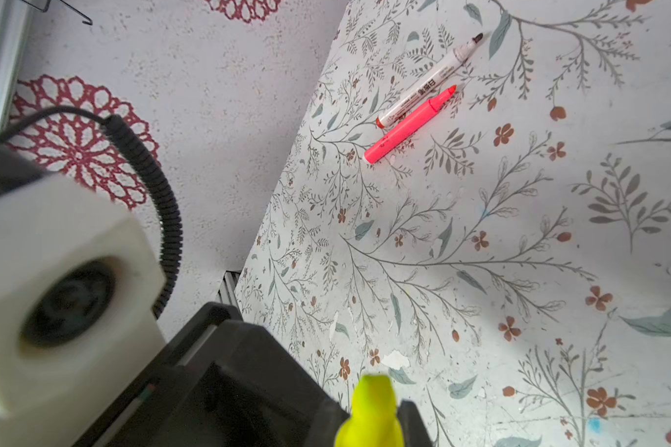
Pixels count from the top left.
does the gripper need to shift right to line up with the white pen seen at (429, 76)
True or false?
true
How far apart sideways are the gripper tips and the pink-red pen seen at (411, 124), and in what direction?
right 46mm
In camera terms, does the TCP go up or down to point at the white pen seen at (429, 76)?
up
